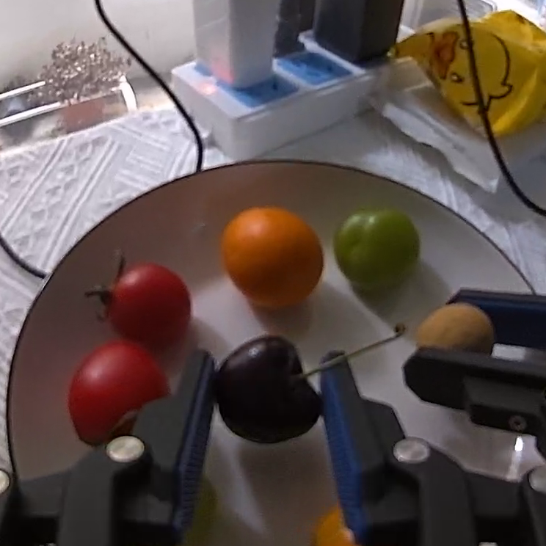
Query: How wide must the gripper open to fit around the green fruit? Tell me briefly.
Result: Something like 1.3 inches.
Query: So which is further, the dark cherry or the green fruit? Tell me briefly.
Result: The green fruit, it's more distant.
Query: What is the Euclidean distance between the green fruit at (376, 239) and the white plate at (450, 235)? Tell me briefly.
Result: That's roughly 1.4 inches.
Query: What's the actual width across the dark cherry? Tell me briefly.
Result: The dark cherry: about 1.0 inches.
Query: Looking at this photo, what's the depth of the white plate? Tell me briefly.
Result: Approximately 6.5 inches.
